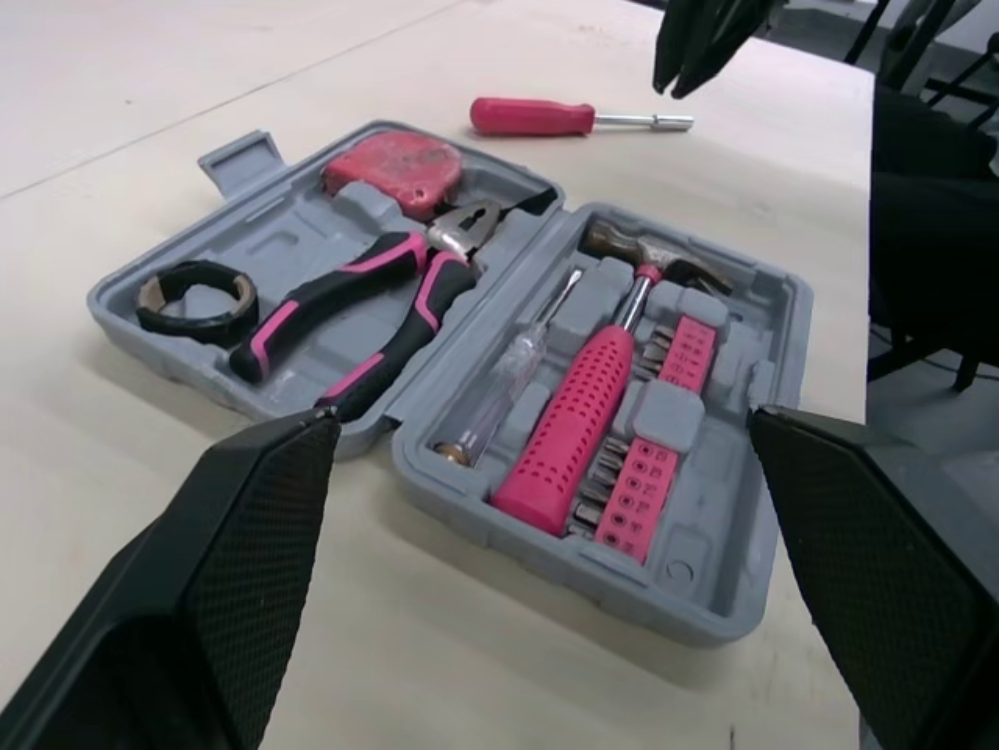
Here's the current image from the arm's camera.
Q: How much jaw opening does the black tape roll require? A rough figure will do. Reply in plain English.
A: 5 cm, roughly.
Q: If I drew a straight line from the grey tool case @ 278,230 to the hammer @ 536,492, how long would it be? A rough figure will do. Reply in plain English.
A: 17 cm or so.
